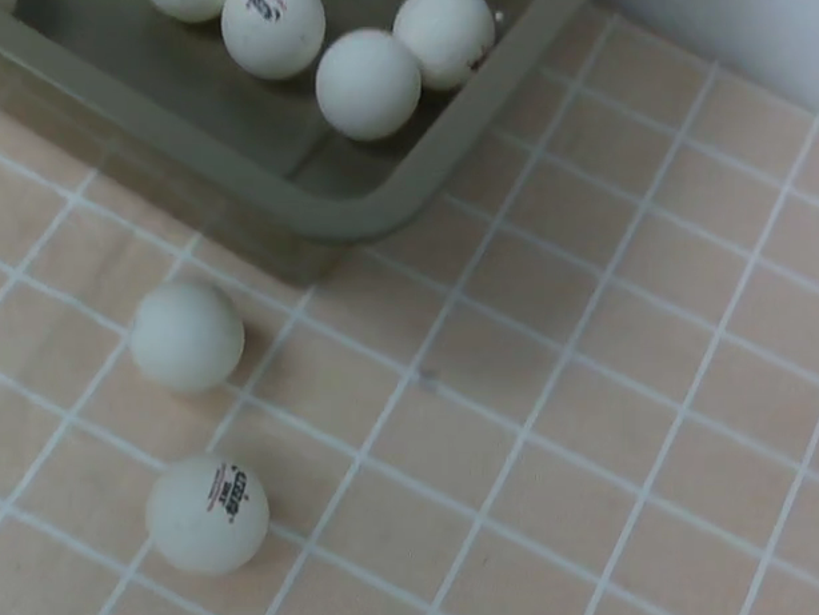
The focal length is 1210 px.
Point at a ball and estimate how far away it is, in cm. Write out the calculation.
Pixel: (208, 508)
Edges: (146, 514), (268, 514)
Apparent size = 268 - 146 = 122 px
Real size ≈ 4.0 cm
Depth = focal length * real size / apparent size = 1210 * 4.0 / 122 = 39.7 cm
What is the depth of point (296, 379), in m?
0.439
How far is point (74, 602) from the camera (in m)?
0.399
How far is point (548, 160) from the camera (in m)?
0.489
